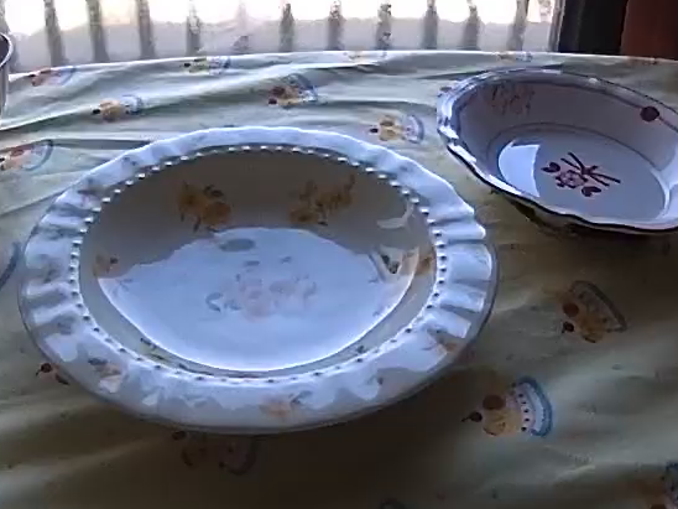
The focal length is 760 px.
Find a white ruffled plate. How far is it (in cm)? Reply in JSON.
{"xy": [254, 279], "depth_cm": 34.6}
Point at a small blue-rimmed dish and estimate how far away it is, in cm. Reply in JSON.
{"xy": [590, 155], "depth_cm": 42.8}
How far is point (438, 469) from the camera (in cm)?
27.0
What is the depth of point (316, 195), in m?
0.38
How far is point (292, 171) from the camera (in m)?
0.38
